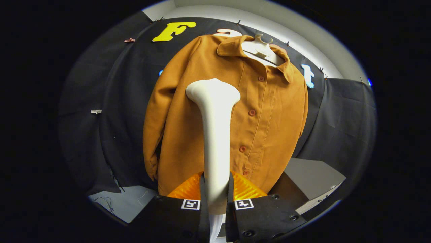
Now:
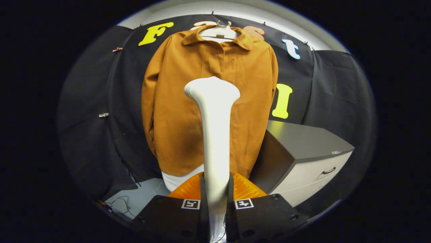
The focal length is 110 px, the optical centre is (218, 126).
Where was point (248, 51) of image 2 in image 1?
[288, 84]
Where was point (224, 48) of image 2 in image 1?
[267, 75]
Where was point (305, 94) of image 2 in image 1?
[308, 126]
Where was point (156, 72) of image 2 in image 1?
[172, 86]
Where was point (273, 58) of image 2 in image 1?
[306, 96]
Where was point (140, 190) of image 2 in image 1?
[123, 195]
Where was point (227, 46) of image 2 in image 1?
[270, 72]
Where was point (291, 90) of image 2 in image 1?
hidden
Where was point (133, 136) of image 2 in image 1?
[124, 142]
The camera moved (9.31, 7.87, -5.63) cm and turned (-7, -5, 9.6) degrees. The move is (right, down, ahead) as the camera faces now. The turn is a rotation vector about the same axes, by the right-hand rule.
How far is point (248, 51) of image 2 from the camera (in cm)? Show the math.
Same point in image 1: (288, 84)
Lens distortion: too large to triangulate
Depth ≈ 26.2 cm
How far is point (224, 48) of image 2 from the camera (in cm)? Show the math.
Same point in image 1: (267, 75)
Lens distortion: too large to triangulate
Depth ≈ 25.2 cm
